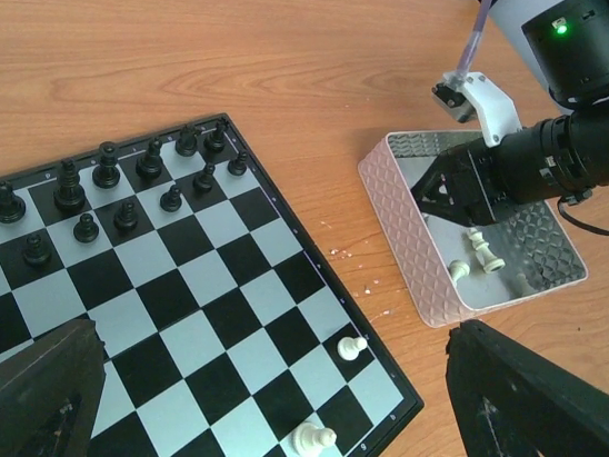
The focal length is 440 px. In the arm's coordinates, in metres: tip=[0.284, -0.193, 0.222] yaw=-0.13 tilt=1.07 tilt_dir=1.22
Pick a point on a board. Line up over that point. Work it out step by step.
Board: pixel (218, 306)
Where the gripper would land: (151, 432)
Error right in the picture ≈ 0.032 m
Error up in the picture ≈ 0.077 m
Picture right, in the arm's axes = (cos(yaw), sin(yaw)) = (cos(-0.13), sin(-0.13)) = (0.992, -0.130)
Picture up, in the arm's axes = (-sin(yaw), cos(yaw)) = (0.130, 0.992)
Move = error right × picture right + error up × picture up = 0.032 × (0.992, -0.130) + 0.077 × (0.130, 0.992) = (0.042, 0.072) m
Target = tip + move = (0.284, -0.193) + (0.042, 0.072) = (0.326, -0.121) m
Length of the move = √(0.042² + 0.072²) = 0.083 m
Lined up before the move (within 0.02 m)? 0.083 ≥ 0.02, so no
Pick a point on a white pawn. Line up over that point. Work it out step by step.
White pawn: pixel (311, 439)
Where the gripper would land: (151, 432)
Error right in the picture ≈ 0.092 m
Error up in the picture ≈ -0.002 m
Picture right, in the arm's axes = (cos(yaw), sin(yaw)) = (cos(-0.13), sin(-0.13)) = (0.992, -0.130)
Picture up, in the arm's axes = (-sin(yaw), cos(yaw)) = (0.130, 0.992)
Move = error right × picture right + error up × picture up = 0.092 × (0.992, -0.130) + (-0.002) × (0.130, 0.992) = (0.091, -0.014) m
Target = tip + move = (0.284, -0.193) + (0.091, -0.014) = (0.375, -0.207) m
Length of the move = √(0.091² + (-0.014)²) = 0.092 m
Lined up before the move (within 0.02 m)? 0.092 ≥ 0.02, so no
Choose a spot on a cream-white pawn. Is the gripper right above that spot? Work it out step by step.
Cream-white pawn: pixel (491, 262)
Where the gripper would land: (151, 432)
Error right in the picture ≈ 0.290 m
Error up in the picture ≈ 0.150 m
Picture right, in the arm's axes = (cos(yaw), sin(yaw)) = (cos(-0.13), sin(-0.13)) = (0.992, -0.130)
Picture up, in the arm's axes = (-sin(yaw), cos(yaw)) = (0.130, 0.992)
Move = error right × picture right + error up × picture up = 0.290 × (0.992, -0.130) + 0.150 × (0.130, 0.992) = (0.307, 0.111) m
Target = tip + move = (0.284, -0.193) + (0.307, 0.111) = (0.591, -0.082) m
Length of the move = √(0.307² + 0.111²) = 0.326 m
Lined up (within 0.02 m)? 0.326 ≥ 0.02, so no
